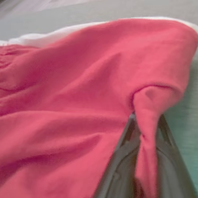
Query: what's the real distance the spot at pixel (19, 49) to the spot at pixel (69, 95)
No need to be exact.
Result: 0.05 m
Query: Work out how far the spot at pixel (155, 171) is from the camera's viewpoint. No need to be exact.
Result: 0.07 m
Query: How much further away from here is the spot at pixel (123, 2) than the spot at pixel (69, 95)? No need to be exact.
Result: 0.14 m
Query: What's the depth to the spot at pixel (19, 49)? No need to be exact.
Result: 0.15 m
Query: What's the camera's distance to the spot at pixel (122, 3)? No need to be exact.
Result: 0.27 m
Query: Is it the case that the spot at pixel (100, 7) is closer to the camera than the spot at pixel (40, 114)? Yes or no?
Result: No
